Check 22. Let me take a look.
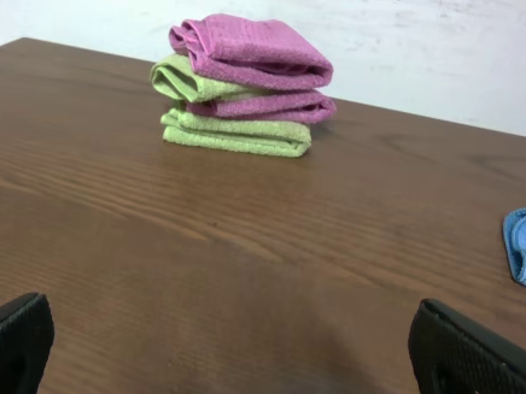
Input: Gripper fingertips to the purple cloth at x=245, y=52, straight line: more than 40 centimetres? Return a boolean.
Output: false
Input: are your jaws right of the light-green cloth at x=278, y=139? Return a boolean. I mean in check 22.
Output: false
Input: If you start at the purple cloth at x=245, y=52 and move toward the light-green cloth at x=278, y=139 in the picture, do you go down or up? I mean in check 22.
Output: down
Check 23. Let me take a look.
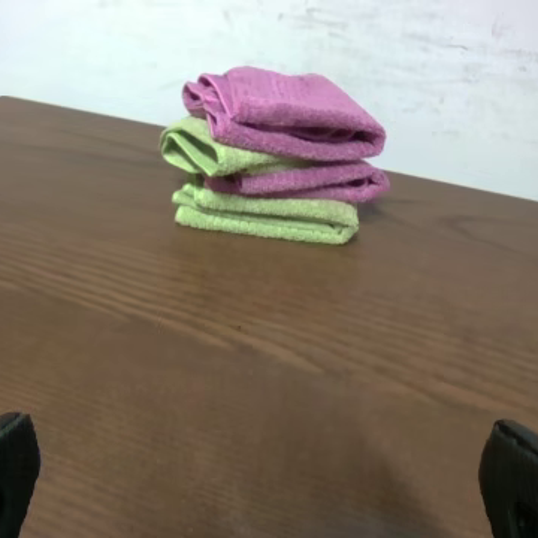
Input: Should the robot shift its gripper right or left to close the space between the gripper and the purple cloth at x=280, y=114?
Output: right
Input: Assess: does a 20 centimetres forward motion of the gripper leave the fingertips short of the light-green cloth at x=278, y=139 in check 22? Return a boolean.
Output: true
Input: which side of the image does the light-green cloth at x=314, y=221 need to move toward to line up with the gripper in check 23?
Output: left
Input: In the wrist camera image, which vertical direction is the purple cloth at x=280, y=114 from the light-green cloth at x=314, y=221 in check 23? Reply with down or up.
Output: up
